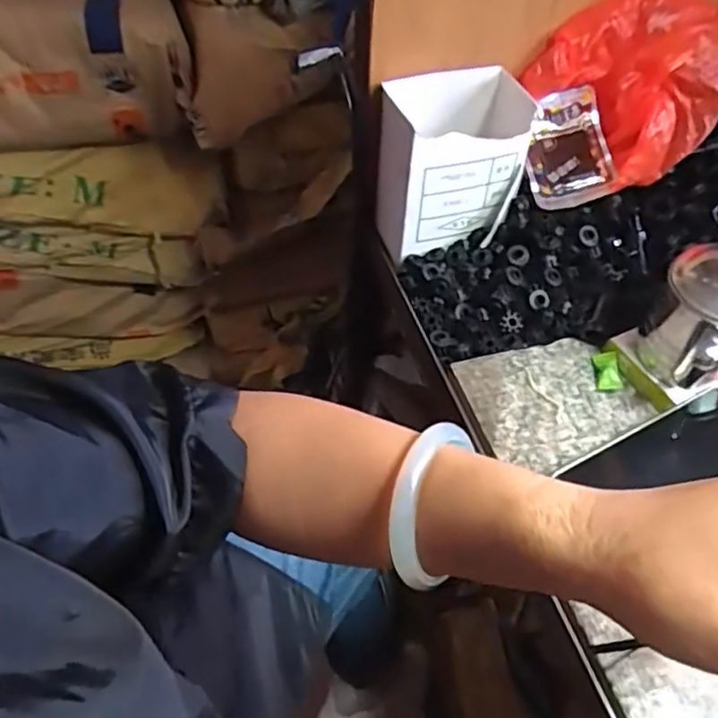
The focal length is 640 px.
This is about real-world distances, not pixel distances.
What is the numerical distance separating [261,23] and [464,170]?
582mm

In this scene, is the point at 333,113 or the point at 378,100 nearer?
the point at 378,100

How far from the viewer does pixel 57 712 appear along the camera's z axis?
221mm

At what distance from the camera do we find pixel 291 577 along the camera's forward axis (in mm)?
515

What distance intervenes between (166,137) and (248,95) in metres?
0.143

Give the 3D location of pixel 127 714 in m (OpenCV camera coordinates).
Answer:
(-0.095, 0.145, 0.260)

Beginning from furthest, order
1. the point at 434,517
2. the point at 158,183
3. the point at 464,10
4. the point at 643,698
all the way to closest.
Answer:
the point at 158,183, the point at 464,10, the point at 643,698, the point at 434,517

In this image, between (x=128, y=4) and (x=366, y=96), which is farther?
(x=128, y=4)

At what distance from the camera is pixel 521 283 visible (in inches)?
23.00

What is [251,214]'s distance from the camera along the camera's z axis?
1152 millimetres

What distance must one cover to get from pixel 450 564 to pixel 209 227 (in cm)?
93.8

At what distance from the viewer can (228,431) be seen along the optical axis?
298 mm

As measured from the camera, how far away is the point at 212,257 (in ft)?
3.621

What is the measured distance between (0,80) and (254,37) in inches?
14.35

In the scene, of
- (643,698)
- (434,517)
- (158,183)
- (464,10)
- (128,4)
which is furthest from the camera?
(158,183)

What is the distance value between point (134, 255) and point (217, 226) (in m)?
0.176

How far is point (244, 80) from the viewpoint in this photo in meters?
0.998

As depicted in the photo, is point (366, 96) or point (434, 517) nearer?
point (434, 517)

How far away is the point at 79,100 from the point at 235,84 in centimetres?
23.3

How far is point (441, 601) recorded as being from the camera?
109.2 cm

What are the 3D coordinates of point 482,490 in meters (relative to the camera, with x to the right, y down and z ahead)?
(0.045, 0.048, 0.235)

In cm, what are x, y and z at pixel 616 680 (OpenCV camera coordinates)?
(15.2, 19.0, 37.6)

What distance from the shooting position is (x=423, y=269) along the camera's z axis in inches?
23.72
